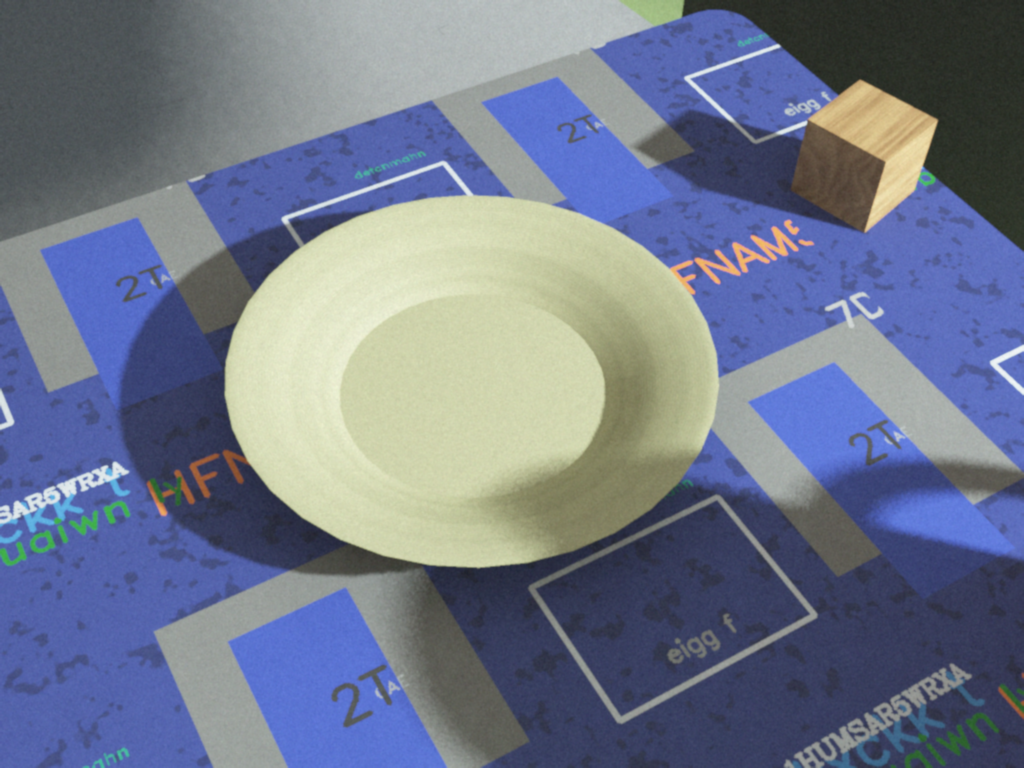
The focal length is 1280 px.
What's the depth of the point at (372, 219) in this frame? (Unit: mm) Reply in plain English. Approximately 408 millimeters.
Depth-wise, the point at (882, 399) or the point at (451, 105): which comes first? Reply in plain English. That's the point at (882, 399).
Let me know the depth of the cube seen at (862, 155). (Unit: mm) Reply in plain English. It's 417 millimeters away.
